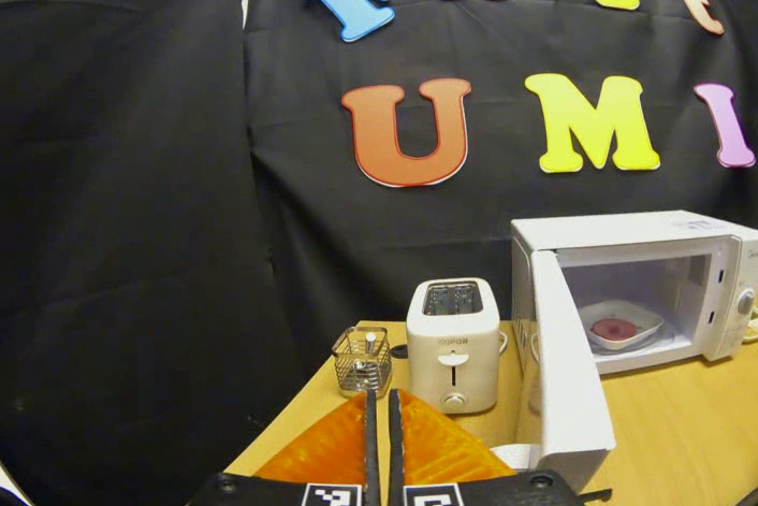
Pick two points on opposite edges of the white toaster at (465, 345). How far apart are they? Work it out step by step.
Physical size ≈ 11.7 cm
Endpoints: (408, 349), (503, 343)
Size in pixels = √((503 - 408)² + (349 - 343)²) = 95 px
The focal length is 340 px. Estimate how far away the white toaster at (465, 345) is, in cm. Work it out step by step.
Distance from the camera = focal length · physical size / size in pixels = 340 · 11.7 / 95 = 41.9 cm
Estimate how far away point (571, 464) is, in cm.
9.8
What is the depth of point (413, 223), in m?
0.778
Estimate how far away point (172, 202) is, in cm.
60.2
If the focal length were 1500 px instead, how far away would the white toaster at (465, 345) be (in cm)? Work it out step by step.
Distance from the camera = focal length · physical size / size in pixels = 1500 · 11.7 / 95 = 184.7 cm
